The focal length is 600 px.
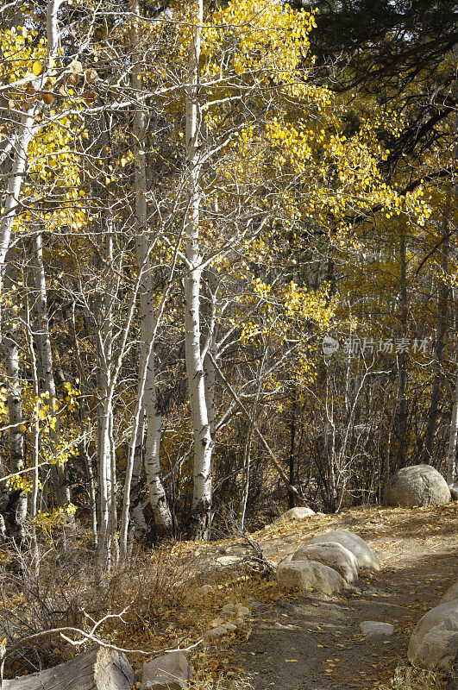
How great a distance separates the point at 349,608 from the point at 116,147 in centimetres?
758

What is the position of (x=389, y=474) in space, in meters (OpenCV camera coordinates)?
(2.97, 2.40, 11.13)

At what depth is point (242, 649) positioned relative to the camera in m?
4.22

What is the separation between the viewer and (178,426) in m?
11.8

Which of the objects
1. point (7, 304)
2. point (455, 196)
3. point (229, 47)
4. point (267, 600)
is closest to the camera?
point (267, 600)

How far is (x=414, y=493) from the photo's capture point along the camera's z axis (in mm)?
9227

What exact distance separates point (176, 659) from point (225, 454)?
8.41m

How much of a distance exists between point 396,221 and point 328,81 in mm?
3940

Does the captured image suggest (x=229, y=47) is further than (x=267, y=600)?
Yes

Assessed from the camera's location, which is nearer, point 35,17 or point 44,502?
point 35,17

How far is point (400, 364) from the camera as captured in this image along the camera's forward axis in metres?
11.7

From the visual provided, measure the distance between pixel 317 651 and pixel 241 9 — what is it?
7.28 m

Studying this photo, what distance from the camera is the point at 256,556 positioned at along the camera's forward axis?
5.61 metres

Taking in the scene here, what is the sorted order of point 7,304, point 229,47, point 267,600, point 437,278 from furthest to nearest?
point 437,278
point 229,47
point 7,304
point 267,600

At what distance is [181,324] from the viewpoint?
36.0 feet

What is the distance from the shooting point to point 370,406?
11.6 meters

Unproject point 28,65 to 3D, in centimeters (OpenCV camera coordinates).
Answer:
(-132, -183, 395)

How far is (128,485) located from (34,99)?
3.79 m

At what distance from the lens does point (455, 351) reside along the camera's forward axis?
1130 centimetres

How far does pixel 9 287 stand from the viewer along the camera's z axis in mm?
9461

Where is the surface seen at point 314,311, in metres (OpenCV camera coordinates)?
(1.31, -0.51, 9.23)

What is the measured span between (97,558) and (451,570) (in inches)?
139

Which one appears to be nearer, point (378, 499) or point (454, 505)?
point (454, 505)
